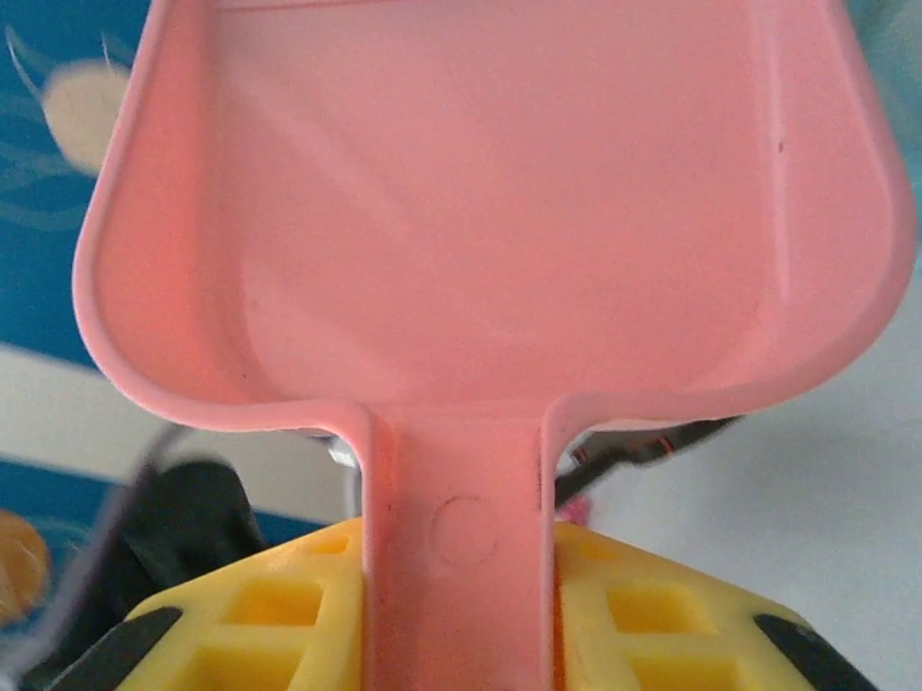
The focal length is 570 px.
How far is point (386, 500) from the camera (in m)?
0.08
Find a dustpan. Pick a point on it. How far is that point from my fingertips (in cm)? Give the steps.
Where the fingertips would meet: at (466, 547), depth ≈ 9.4 cm
Dustpan: at (490, 216), depth ≈ 12.0 cm
Ahead = object depth - fingertip depth = 12.0 - 9.4 = 2.6 cm
Right of the fingertips ≈ 0.5 cm
Down from the fingertips ≈ -6.1 cm
Distance = sqrt(ahead^2 + right^2 + down^2) = sqrt(2.6^2 + 0.5^2 + (-6.1)^2) = 6.6 cm
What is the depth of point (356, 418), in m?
0.08
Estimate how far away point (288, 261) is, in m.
0.12
